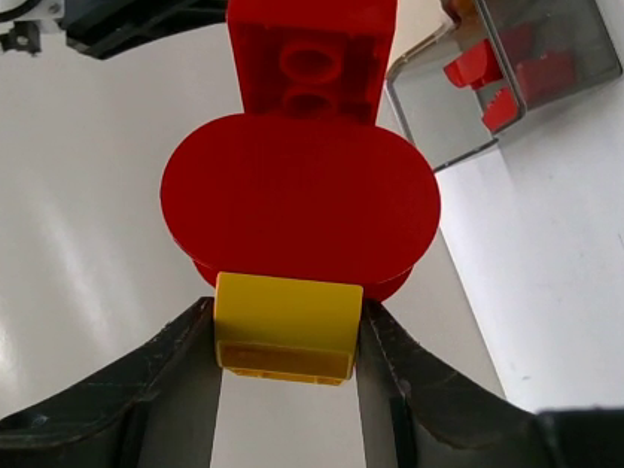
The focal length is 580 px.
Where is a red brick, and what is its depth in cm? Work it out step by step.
Pixel: (312, 29)
Opposite edges: (229, 23), (392, 37)
Apparent size = sqrt((392 - 229)**2 + (37 - 23)**2) = 164 px
Physical size ~ 3.1 cm
Distance from the camera = focal length * physical size / apparent size = 580 * 3.1 / 164 = 11.0 cm
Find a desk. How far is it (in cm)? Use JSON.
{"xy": [69, 254], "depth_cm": 58.1}
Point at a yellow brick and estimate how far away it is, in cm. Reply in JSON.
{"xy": [286, 316], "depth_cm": 12.7}
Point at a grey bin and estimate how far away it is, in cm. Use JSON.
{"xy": [581, 17], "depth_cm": 29.5}
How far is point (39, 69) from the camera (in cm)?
60.1
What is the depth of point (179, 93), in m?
0.612
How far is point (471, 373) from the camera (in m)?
0.598
